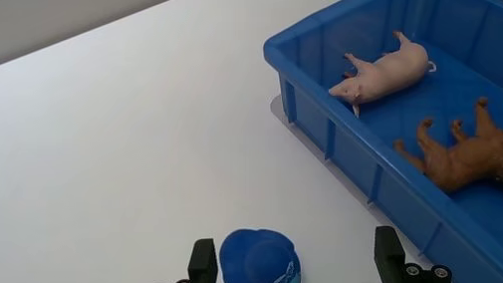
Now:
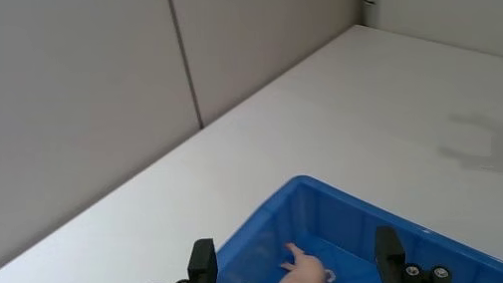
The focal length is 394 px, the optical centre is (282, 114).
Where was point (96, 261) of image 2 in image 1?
[213, 21]
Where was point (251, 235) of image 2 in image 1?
[365, 1]
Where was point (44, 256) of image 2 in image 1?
[171, 9]
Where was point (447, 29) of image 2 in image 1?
out of view
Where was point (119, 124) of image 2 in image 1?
out of view
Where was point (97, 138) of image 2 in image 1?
out of view
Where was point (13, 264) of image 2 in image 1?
[146, 10]
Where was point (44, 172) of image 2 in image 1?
out of view
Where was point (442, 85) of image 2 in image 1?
out of view
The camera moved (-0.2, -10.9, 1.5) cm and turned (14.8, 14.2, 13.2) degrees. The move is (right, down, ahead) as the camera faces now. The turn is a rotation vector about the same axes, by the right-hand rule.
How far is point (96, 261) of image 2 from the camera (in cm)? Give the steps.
Same point in image 1: (213, 21)
Lens distortion: small
Without the rotation = (213, 21) rotated by (-14.8, -14.2, -13.2) degrees = (99, 152)
Shift in y = 152 - 261 = -109 px
Pixels from centre = 152 - 114 = 38 px
Depth = (focal length × move down - pixels from centre × move ahead) / shift = (394 × (-10.9) - 38 × 1.5) / (-109) = (-4294.6 - 57) / (-109) = -4351.6 / (-109) = 39.9 cm
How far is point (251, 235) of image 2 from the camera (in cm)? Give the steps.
Same point in image 1: (365, 1)
Lens distortion: small
Without the rotation = (365, 1) rotated by (-14.8, -14.2, -13.2) degrees = (250, 102)
Shift in y = 102 - 235 = -133 px
Pixels from centre = 102 - 114 = -12 px
Depth = (focal length × move down - pixels from centre × move ahead) / shift = (394 × (-10.9) - (-12) × 1.5) / (-133) = (-4294.6 - (-18)) / (-133) = -4276.6 / (-133) = 32.2 cm
